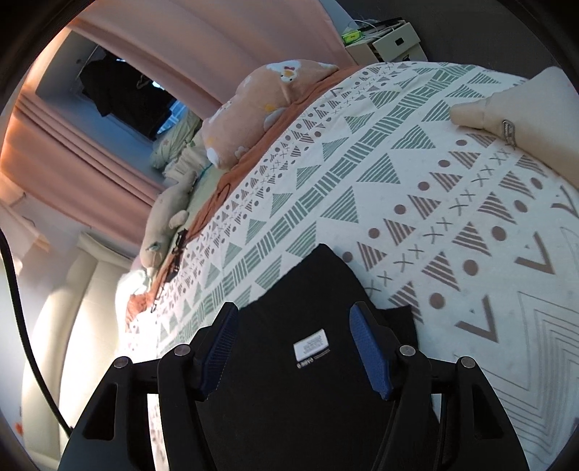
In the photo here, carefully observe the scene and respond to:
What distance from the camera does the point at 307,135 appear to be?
1.628ft

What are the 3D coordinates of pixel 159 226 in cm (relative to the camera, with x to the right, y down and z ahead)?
(-72.6, -12.9, 105.4)

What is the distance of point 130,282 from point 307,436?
4.664ft

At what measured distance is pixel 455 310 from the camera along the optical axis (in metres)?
0.15

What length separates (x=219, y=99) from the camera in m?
1.08

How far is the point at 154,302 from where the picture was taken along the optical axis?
823 mm

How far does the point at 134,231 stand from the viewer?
138.2cm

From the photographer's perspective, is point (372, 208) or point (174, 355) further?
point (372, 208)

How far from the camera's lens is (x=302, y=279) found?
28.9 cm

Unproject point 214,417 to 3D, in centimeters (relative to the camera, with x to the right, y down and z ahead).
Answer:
(-12.7, 27.0, 27.0)

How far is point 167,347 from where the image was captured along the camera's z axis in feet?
1.80

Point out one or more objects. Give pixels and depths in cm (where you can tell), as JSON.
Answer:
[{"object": "beige garment", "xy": [518, 119]}, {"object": "white label", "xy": [311, 345], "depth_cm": 23.0}]

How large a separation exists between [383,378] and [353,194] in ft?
0.93

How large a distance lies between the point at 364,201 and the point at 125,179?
153.4cm

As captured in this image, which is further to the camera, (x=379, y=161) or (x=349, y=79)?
(x=349, y=79)

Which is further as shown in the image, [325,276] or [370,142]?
[370,142]

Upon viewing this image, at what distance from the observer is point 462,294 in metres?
0.15

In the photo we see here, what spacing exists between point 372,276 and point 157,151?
5.698 feet
